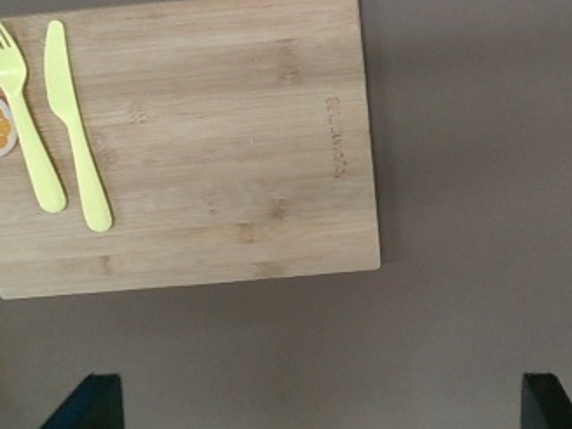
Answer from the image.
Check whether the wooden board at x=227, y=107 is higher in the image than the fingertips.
yes
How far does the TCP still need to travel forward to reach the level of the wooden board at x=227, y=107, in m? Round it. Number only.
0.37
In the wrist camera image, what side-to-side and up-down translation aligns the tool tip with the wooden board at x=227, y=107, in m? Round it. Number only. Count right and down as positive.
[-0.10, -0.05]
